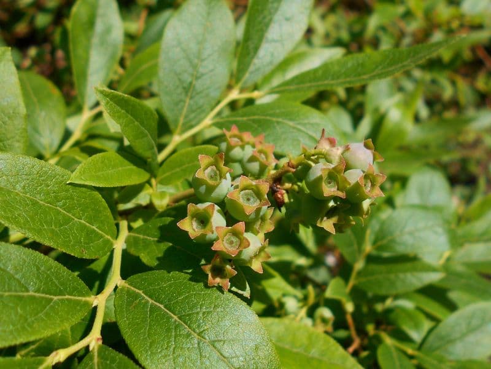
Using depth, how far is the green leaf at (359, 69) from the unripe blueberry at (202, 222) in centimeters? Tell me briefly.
Best guess: 5.7 cm.
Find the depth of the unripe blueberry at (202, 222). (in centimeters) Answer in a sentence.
The camera is 13.4 cm from the unripe blueberry at (202, 222).
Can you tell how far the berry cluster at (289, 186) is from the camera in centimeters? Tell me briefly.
Estimated at 14.1 cm.
